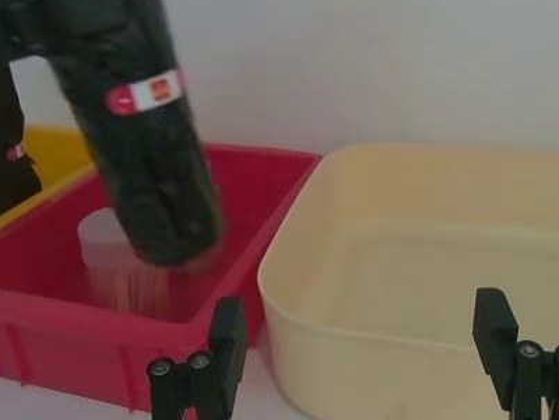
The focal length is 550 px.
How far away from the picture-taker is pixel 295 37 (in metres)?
0.502

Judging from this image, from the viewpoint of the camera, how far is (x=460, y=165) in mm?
456

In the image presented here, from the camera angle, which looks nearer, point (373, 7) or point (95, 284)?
point (95, 284)

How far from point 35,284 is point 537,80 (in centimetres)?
42.8

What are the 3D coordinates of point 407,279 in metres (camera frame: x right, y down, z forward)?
(0.100, 0.054, 0.424)

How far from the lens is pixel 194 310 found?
1.330 ft

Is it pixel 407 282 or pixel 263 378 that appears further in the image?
pixel 407 282

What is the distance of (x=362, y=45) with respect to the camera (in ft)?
1.594

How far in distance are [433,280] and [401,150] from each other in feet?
0.379

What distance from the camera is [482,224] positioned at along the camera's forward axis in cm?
47.0

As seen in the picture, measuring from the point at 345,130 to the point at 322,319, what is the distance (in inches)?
8.17

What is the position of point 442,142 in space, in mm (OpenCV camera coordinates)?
(152, -63, 501)

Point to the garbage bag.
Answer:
[97, 45]

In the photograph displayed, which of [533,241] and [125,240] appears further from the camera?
[533,241]

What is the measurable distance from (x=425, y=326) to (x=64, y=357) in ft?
0.740

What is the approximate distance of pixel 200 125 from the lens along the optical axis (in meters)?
0.572

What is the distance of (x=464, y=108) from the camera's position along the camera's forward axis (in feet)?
1.581

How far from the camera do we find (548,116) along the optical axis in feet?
1.517
